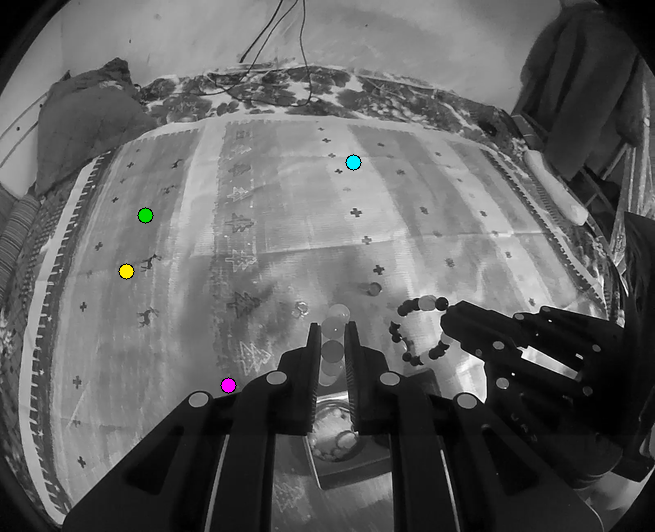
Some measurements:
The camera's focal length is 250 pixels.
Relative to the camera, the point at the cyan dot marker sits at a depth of 497 mm.
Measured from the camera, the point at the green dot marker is 336 mm away.
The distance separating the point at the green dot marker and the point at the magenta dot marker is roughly 316 mm.
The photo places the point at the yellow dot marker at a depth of 281 mm.
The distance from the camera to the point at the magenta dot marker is 237 mm.
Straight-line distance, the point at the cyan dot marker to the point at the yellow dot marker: 471 mm.
